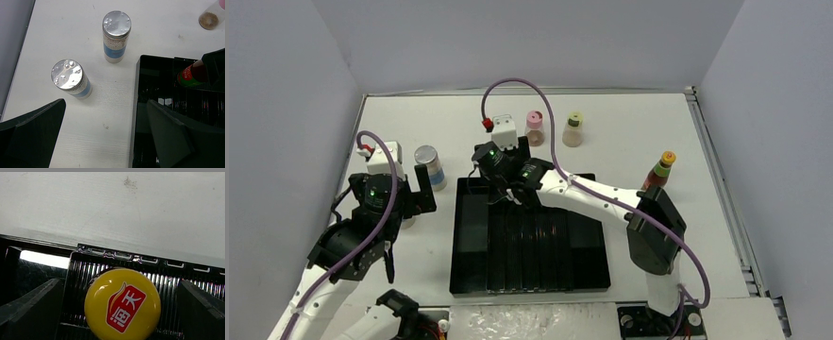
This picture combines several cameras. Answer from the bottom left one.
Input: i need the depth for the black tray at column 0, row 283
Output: About 284 millimetres
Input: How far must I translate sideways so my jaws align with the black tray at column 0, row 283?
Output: 135 millimetres to the left
